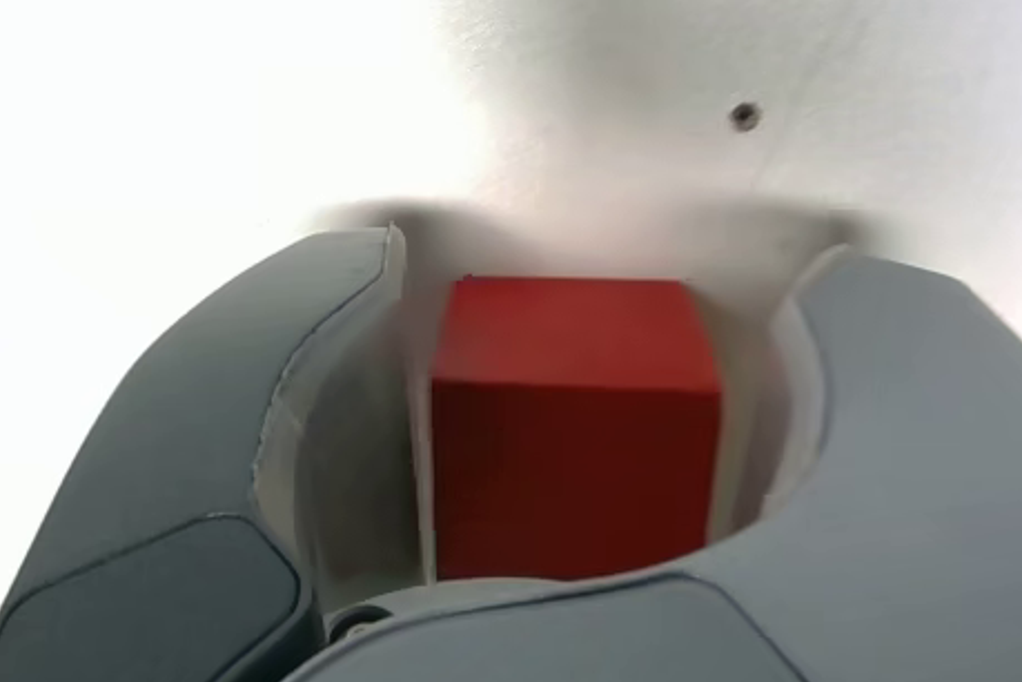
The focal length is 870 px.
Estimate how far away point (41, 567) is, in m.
0.073
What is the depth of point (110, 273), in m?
0.168
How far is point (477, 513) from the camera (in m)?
0.129
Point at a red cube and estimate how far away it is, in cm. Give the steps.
Location: (577, 451)
Edges: (433, 427), (720, 427)
Apparent span = 720 - 433 = 287 px
Actual span ≈ 4.0 cm
Depth = focal length × actual span / apparent span = 870 × 4.0 / 287 = 12.1 cm
